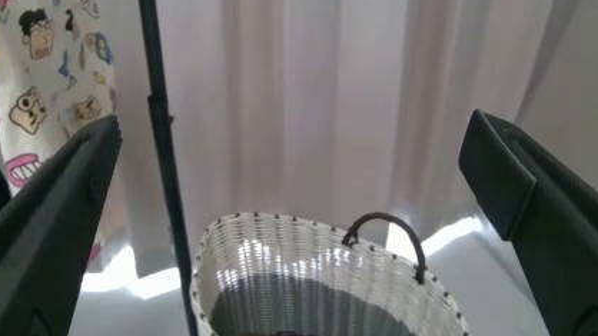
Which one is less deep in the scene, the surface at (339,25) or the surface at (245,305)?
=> the surface at (245,305)
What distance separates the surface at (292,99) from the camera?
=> 48.9 inches
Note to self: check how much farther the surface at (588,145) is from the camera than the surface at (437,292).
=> 16.2 inches
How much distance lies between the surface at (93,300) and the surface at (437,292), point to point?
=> 35.7 inches
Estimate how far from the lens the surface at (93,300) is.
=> 47.4 inches
